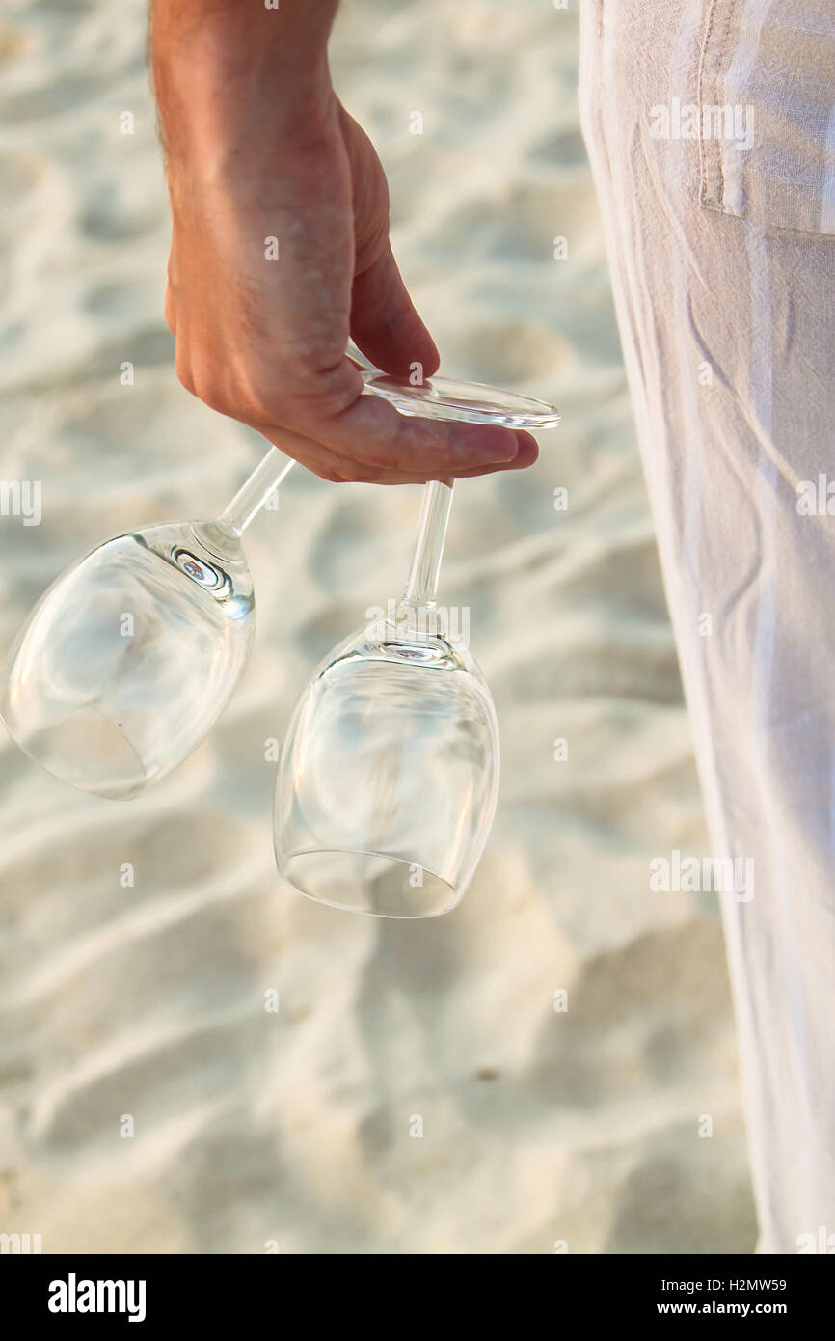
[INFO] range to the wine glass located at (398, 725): 73.9 centimetres
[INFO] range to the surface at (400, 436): 69.9 centimetres
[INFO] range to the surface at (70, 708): 73.5 centimetres
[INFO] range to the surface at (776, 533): 79.7 centimetres
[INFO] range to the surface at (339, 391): 69.0 centimetres
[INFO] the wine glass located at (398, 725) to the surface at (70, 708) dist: 11.4 centimetres
